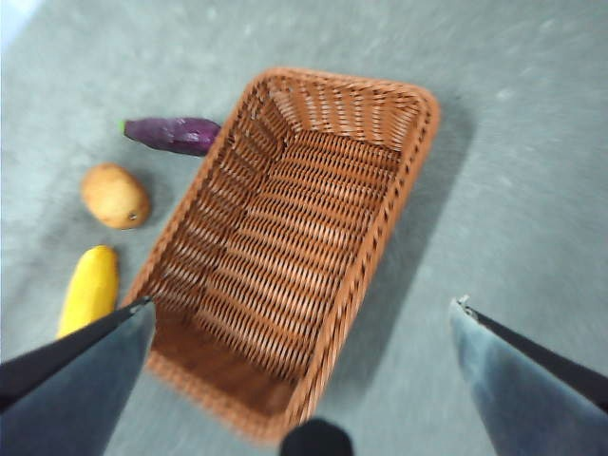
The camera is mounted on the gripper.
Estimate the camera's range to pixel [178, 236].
~14.7 inches
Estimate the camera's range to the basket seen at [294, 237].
~15.5 inches
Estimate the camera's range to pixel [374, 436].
~12.6 inches
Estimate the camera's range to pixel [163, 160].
~19.9 inches
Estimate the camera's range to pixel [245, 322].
~14.8 inches
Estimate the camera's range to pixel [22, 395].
~2.9 inches
